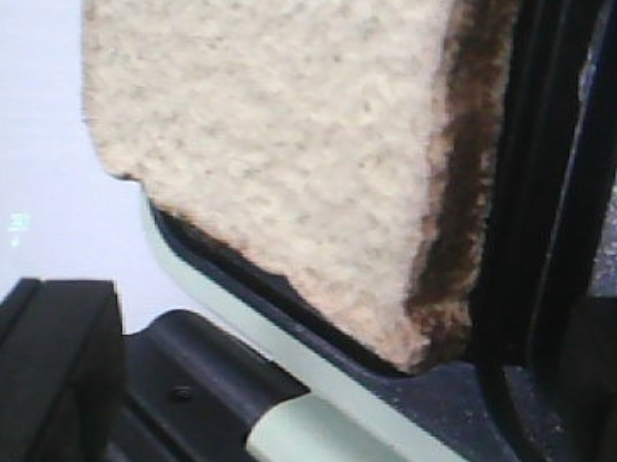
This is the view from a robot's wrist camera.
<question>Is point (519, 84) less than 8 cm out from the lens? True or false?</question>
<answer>False</answer>
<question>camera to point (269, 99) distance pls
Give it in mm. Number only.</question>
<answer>174</answer>
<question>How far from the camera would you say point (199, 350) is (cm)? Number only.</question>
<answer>21.5</answer>
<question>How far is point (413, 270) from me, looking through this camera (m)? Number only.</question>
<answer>0.149</answer>
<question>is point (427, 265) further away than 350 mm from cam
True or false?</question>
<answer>False</answer>
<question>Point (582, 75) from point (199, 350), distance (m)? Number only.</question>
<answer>0.120</answer>
